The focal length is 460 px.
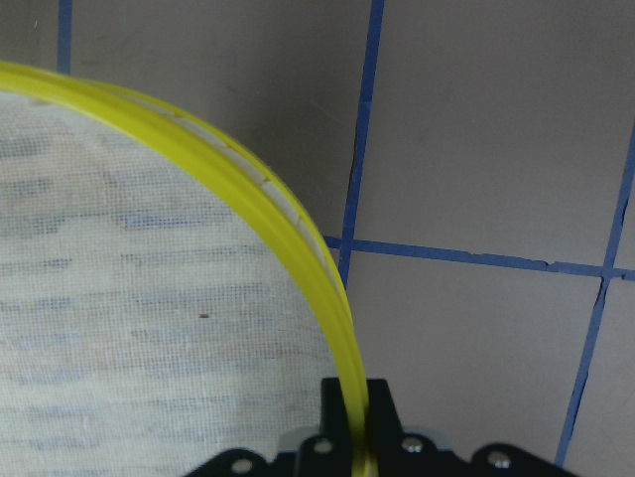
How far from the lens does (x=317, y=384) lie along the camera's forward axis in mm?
167

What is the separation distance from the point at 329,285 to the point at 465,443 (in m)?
0.389

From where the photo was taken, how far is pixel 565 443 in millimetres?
448

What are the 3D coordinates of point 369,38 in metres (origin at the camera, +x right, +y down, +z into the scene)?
(0.037, -0.157, 0.365)

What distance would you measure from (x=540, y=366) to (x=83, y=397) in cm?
39.3

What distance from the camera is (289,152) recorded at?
0.380 metres

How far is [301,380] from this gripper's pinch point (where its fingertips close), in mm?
22

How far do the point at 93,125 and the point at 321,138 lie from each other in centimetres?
24.7

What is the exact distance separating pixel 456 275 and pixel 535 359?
114 millimetres

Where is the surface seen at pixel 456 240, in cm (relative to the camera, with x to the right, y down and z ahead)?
(11.7, 0.5, 40.1)

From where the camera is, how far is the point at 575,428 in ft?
1.461

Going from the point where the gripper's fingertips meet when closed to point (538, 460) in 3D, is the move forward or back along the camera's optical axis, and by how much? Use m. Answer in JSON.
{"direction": "back", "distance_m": 0.055}

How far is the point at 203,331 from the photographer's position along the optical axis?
0.559 feet

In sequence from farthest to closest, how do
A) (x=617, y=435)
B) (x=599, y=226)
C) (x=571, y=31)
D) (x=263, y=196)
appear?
(x=617, y=435), (x=599, y=226), (x=571, y=31), (x=263, y=196)

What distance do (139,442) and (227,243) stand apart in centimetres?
9.2

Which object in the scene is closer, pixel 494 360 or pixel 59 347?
pixel 59 347

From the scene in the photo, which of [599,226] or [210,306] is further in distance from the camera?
[599,226]

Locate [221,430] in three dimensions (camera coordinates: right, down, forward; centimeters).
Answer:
(-4.0, 7.6, 17.9)

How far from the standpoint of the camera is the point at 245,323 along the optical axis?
168mm

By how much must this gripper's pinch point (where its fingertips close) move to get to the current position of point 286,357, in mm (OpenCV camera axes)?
(-24, -16, 8)

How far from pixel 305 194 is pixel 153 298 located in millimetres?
231

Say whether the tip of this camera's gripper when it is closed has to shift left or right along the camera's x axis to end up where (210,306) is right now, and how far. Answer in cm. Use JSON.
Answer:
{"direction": "left", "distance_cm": 5.2}

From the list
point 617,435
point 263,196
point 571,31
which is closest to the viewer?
point 263,196

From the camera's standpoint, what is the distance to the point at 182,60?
0.361 metres

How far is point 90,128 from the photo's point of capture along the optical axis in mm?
148

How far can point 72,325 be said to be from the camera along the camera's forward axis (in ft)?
0.564

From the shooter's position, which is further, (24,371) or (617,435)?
(617,435)
